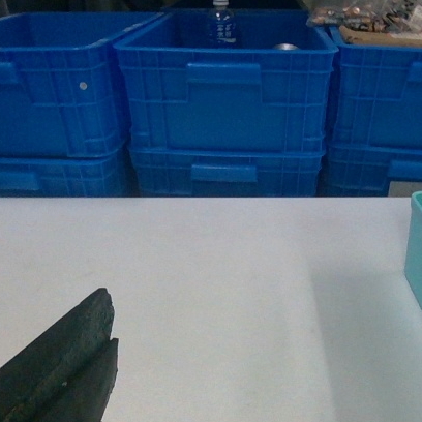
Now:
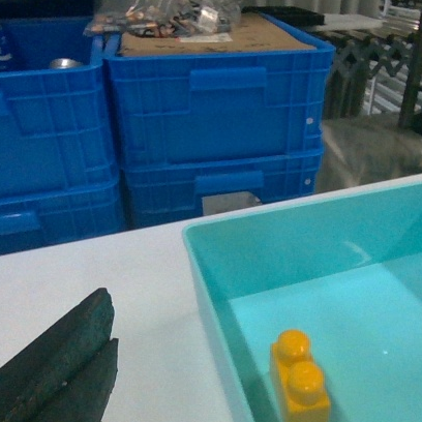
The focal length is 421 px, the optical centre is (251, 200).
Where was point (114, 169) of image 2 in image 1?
[323, 142]
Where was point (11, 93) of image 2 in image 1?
[266, 66]
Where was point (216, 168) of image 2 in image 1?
[412, 155]
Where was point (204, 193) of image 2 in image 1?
[395, 178]
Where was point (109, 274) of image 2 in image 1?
[317, 227]
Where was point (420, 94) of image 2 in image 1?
out of view
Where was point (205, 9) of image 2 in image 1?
[417, 8]
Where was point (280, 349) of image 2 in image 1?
out of view
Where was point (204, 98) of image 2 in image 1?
[417, 89]
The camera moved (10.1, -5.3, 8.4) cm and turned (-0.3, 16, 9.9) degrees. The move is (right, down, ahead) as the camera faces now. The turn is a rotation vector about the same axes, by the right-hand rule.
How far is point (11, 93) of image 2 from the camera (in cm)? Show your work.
In image 1: (266, 66)
Lens distortion: small
With the camera's turn undone = (266, 66) rotated by (0.3, -16, -9.9) degrees = (122, 68)
Shift in x = 122 - 11 = 111 px
Pixels from centre = 122 - 251 = -129 px
Depth = (focal length * move right - pixels from centre * move ahead) / shift = (421 * 10.1 - (-129) * 8.4) / 111 = (4252.1 - (-1083.6)) / 111 = 5335.7 / 111 = 48.1 cm
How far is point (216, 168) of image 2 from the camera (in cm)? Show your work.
In image 1: (412, 155)
Lens distortion: small
With the camera's turn undone = (412, 155) rotated by (0.3, -16, -9.9) degrees = (278, 140)
Shift in x = 278 - 216 = 62 px
Pixels from centre = 278 - 251 = 27 px
Depth = (focal length * move right - pixels from centre * move ahead) / shift = (421 * 10.1 - 27 * 8.4) / 62 = (4252.1 - 226.8) / 62 = 4025.3 / 62 = 64.9 cm
